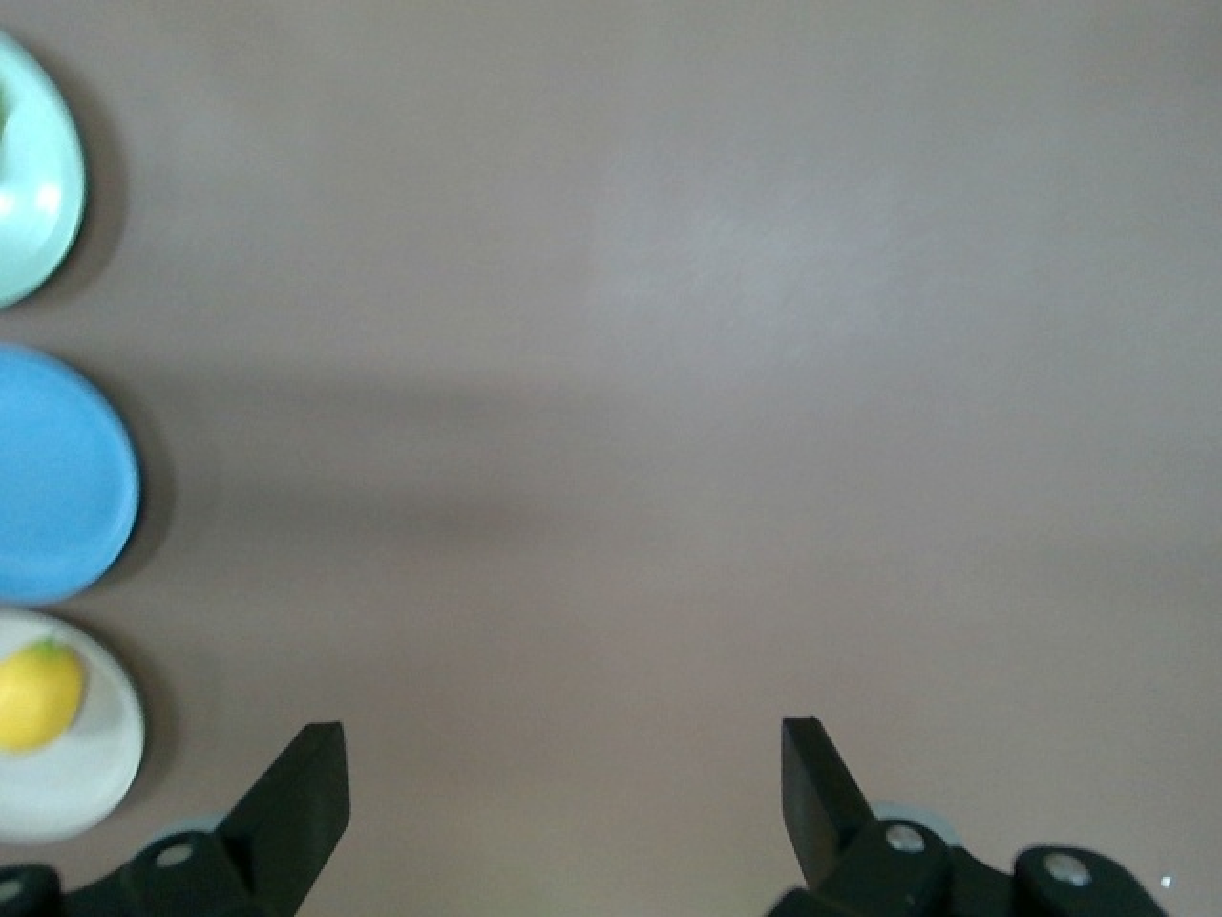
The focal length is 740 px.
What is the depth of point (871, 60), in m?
0.529
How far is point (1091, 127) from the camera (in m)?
0.538
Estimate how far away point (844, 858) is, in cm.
10.3
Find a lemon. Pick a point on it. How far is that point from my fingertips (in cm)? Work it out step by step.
Where the fingertips would meet: pixel (567, 730), depth ≈ 16.4 cm
Lemon: pixel (44, 673), depth ≈ 56.2 cm
Ahead = object depth - fingertip depth = 56.2 - 16.4 = 39.8 cm
Right of the fingertips ≈ -42.8 cm
Down from the fingertips ≈ 10.3 cm
Total distance = sqrt(ahead^2 + right^2 + down^2) = sqrt(39.8^2 + (-42.8)^2 + 10.3^2) = 59.3 cm
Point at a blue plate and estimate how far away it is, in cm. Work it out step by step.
Position in the image: (69, 472)
Edges: (69, 369), (69, 595)
Size in pixels = 595 - 369 = 226 px
Physical size ≈ 17.7 cm
Distance from the camera = focal length * physical size / size in pixels = 740 * 17.7 / 226 = 58.0 cm
